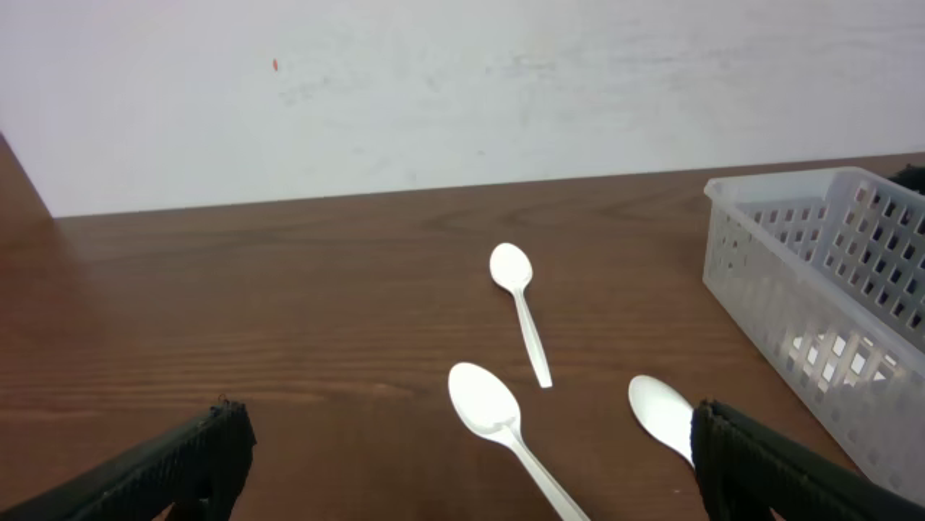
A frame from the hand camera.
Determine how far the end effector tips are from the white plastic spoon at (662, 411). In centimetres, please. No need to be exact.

24 centimetres.

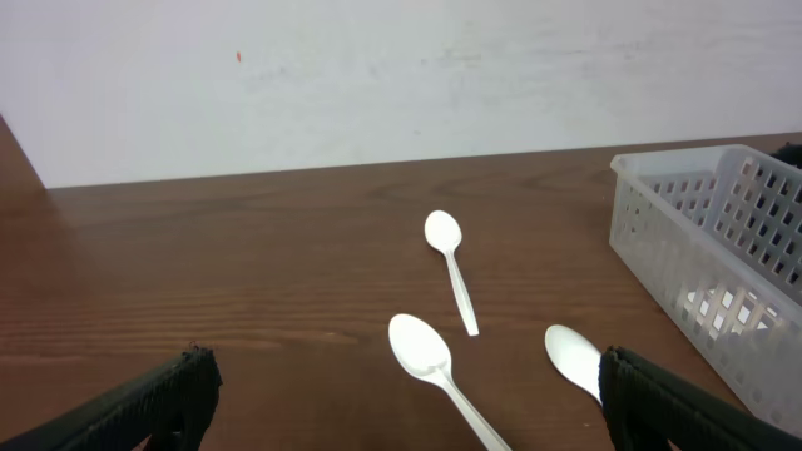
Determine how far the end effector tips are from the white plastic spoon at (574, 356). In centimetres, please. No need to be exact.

24 centimetres.

